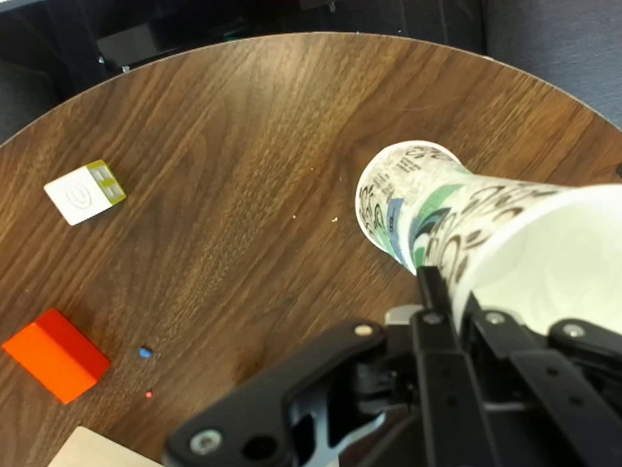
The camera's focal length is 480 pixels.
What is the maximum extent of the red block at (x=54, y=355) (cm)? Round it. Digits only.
6
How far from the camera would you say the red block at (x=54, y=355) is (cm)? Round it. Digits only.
33
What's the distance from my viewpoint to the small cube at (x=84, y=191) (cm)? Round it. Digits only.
31
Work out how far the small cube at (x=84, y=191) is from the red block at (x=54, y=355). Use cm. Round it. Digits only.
12
